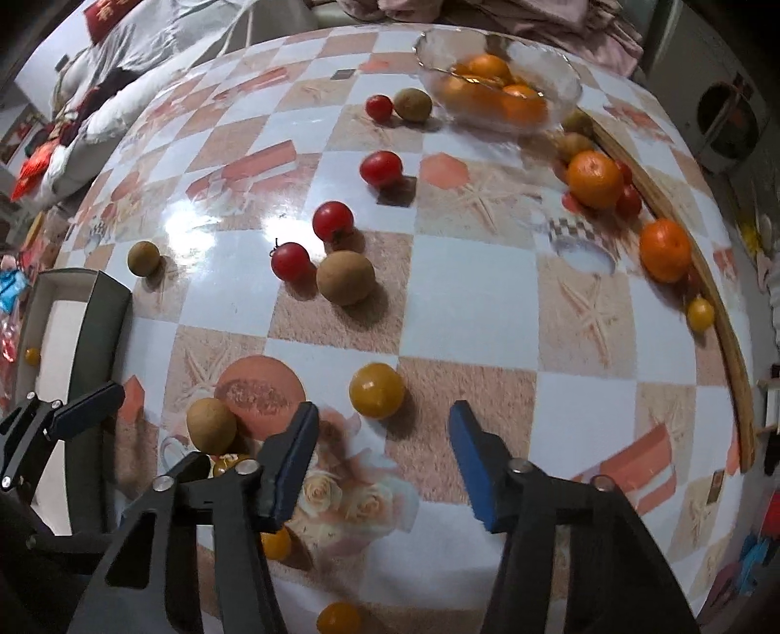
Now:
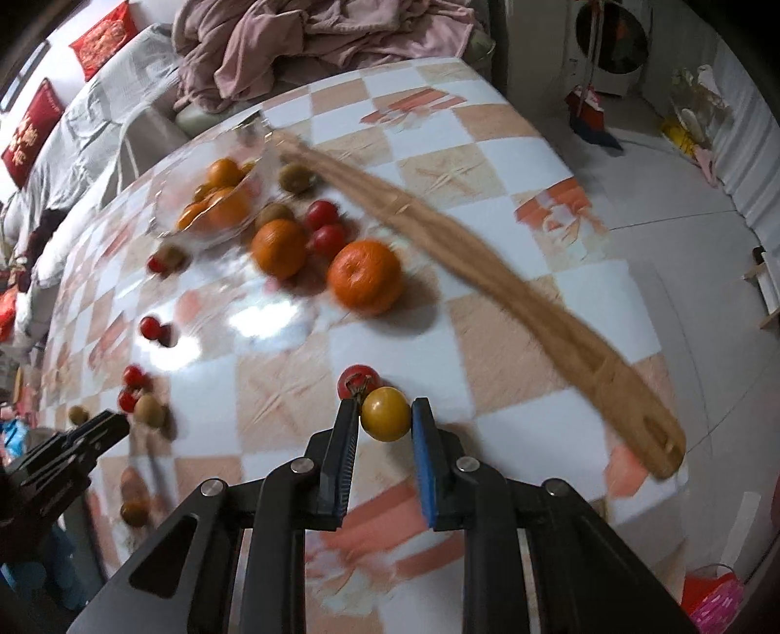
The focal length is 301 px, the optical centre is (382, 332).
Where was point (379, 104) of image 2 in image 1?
[612, 101]
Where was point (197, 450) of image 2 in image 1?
[455, 352]
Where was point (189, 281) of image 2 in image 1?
[444, 145]
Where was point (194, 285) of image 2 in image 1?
[455, 153]
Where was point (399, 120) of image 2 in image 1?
[634, 129]
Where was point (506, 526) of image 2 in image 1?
on the gripper
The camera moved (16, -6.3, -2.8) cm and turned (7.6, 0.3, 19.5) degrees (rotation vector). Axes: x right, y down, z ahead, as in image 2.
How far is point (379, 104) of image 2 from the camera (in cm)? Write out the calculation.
Match in image 1: (612, 101)
Lens distortion: too large to triangulate
Estimated depth ≈ 24.3 cm
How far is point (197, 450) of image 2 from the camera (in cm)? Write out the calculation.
Match in image 1: (455, 352)
Lens distortion: too large to triangulate
Estimated depth ≈ 15.9 cm
